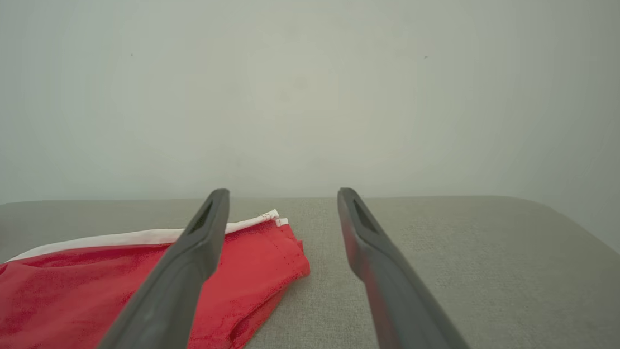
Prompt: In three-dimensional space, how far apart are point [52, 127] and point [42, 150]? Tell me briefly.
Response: Looks like 0.080 metres.

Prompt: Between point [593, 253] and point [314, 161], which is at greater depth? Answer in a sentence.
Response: Point [314, 161] is the more distant one.

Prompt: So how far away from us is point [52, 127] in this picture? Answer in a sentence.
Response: The depth is 0.569 metres.

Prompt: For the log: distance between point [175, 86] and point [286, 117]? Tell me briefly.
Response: Just about 0.231 metres.

